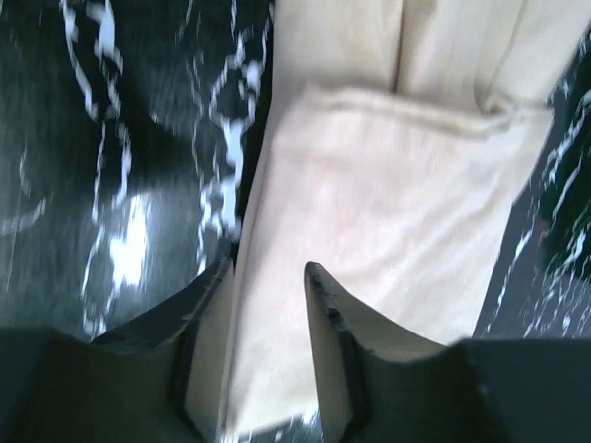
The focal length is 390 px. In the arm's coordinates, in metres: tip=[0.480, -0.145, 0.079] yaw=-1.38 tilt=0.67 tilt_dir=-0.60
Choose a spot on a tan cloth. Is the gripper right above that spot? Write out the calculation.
Tan cloth: pixel (390, 189)
Spot straight below the gripper: (209, 211)
Gap right in the image ≈ 0.111 m
Gap up in the image ≈ 0.000 m
Image right, in the arm's axes = (cos(yaw), sin(yaw)) = (cos(-1.38), sin(-1.38)) = (0.190, -0.982)
Image up, in the arm's axes = (-sin(yaw), cos(yaw)) = (0.982, 0.190)
Move = gap right × image right + gap up × image up = 0.111 × (0.190, -0.982) + 0.000 × (0.982, 0.190) = (0.021, -0.109) m
New position = tip + move = (0.480, -0.145) + (0.021, -0.109) = (0.501, -0.254) m
Distance to move = √(0.021² + (-0.109)²) = 0.111 m
Lined up (within 0.02 m)? 0.111 ≥ 0.02, so no
